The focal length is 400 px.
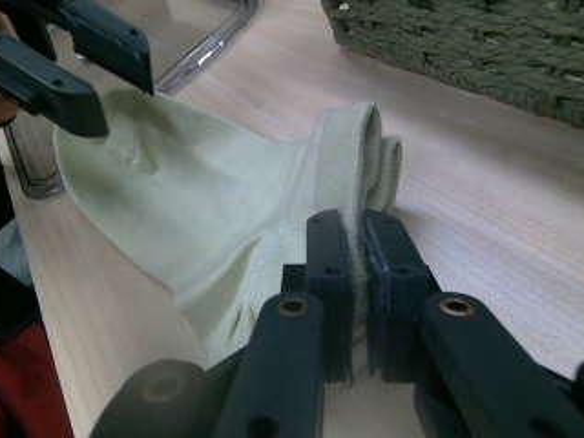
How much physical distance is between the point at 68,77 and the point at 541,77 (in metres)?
0.157

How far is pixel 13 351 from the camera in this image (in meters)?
0.311

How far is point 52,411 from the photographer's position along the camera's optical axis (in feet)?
0.819

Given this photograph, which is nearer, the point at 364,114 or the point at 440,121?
the point at 364,114

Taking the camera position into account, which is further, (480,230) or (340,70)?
(340,70)

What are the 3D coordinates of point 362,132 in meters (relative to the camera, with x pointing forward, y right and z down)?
(0.099, 0.018, -0.022)

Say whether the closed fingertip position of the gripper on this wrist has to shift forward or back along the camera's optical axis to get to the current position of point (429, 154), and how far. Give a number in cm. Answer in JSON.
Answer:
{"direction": "forward", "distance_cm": 3.6}

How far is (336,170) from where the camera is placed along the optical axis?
0.107 metres

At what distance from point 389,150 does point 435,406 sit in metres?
0.070

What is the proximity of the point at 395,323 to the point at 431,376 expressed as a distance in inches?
0.42

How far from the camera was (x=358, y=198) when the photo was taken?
10.2cm

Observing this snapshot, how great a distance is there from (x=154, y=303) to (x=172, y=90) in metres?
0.148

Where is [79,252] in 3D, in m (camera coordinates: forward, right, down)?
(0.213, -0.111, 0.018)

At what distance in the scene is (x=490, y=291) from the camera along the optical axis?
113 millimetres

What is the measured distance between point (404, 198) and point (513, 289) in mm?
48

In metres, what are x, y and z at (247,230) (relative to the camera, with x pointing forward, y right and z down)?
(0.152, -0.017, 0.005)

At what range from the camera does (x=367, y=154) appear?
107mm

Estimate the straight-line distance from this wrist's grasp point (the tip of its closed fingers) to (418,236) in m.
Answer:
0.035

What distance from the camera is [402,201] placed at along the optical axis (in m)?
0.142

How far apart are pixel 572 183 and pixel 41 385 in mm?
318

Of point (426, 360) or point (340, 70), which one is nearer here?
point (426, 360)

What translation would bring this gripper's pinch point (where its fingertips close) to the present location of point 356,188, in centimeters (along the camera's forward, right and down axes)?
(-0.9, 0.1, -1.4)

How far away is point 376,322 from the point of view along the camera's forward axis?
0.077m

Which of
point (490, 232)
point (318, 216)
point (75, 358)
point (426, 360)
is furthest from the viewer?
point (75, 358)

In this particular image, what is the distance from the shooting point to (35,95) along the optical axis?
0.141 metres

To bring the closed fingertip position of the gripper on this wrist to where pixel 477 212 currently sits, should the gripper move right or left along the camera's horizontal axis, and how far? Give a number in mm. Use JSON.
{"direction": "right", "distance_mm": 46}

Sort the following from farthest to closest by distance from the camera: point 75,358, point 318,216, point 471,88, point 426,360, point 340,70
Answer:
point 340,70 → point 75,358 → point 471,88 → point 318,216 → point 426,360
